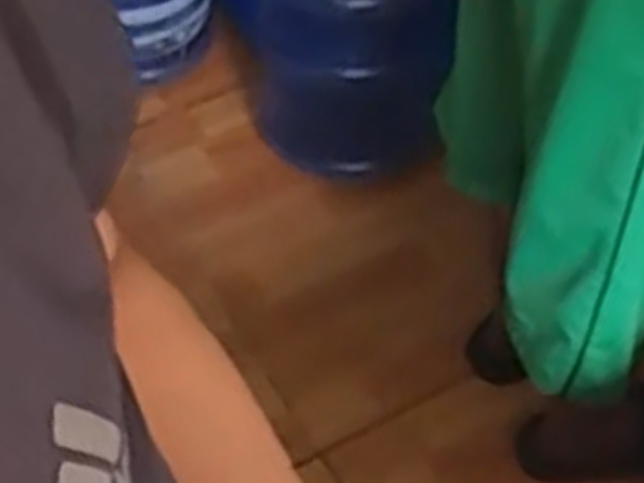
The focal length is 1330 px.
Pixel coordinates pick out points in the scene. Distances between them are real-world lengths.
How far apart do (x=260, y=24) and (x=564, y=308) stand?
721 millimetres

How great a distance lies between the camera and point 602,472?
1.592m

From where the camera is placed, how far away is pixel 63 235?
0.257m

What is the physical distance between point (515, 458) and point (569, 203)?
0.565 metres

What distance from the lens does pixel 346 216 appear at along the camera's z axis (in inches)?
71.67

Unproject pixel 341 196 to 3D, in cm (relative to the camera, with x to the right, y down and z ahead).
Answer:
(2.7, -6.0, 182.1)

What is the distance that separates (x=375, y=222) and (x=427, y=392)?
9.48 inches

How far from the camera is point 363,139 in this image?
5.804 ft

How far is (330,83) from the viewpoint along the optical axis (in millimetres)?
1756

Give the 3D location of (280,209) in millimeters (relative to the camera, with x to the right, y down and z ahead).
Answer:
(-57, -44, 1869)

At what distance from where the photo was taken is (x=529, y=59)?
110.4cm

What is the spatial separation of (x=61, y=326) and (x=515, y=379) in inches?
56.82

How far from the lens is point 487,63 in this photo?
121.0 cm

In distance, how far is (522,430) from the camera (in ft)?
5.373

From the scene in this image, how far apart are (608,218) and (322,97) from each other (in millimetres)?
702

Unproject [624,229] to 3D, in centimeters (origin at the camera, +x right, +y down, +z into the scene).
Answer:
(25.9, -1.0, 113.5)

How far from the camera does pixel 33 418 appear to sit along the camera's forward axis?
0.240 meters
